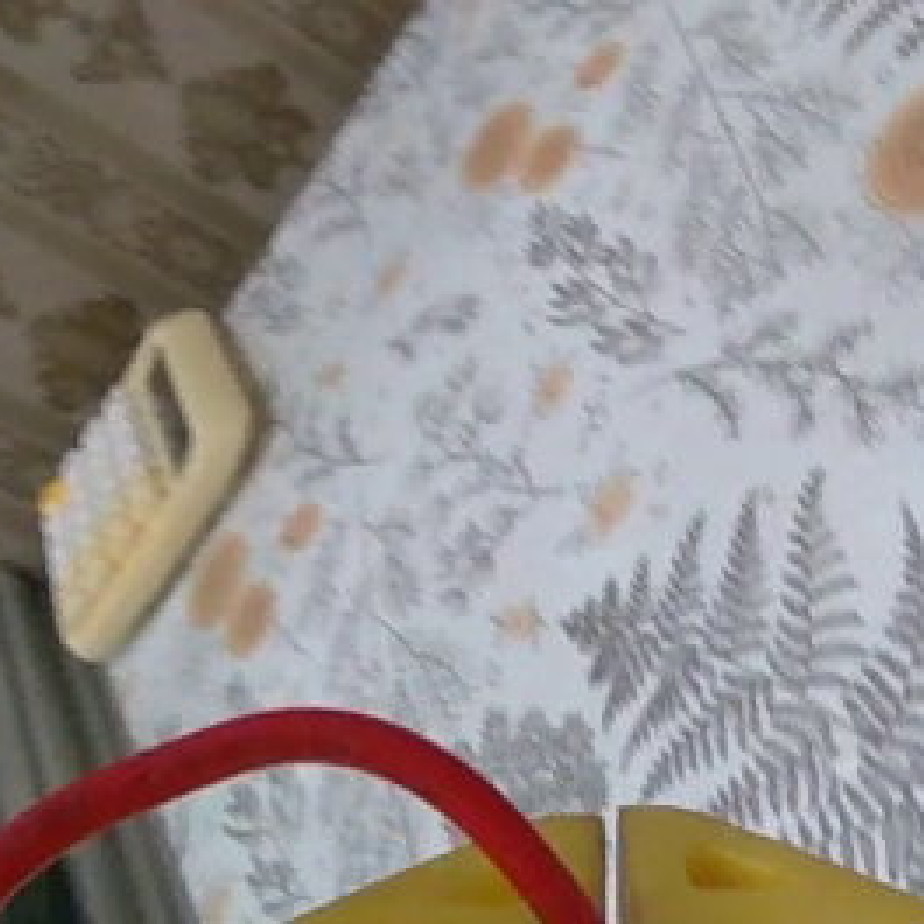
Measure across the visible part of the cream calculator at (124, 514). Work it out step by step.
Physical size ~ 13.8 cm
Edges: (56, 622), (233, 344)
Size in the image = sqrt((233 - 56)**2 + (622 - 344)**2) = 330 px
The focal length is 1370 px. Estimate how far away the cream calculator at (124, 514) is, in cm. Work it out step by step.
Depth = focal length * physical size / size in the image = 1370 * 13.8 / 330 = 57.3 cm
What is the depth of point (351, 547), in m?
0.478
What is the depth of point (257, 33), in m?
0.691
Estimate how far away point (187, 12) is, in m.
0.672
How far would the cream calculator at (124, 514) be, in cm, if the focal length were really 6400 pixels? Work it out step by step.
Depth = focal length * physical size / size in the image = 6400 * 13.8 / 330 = 267.6 cm
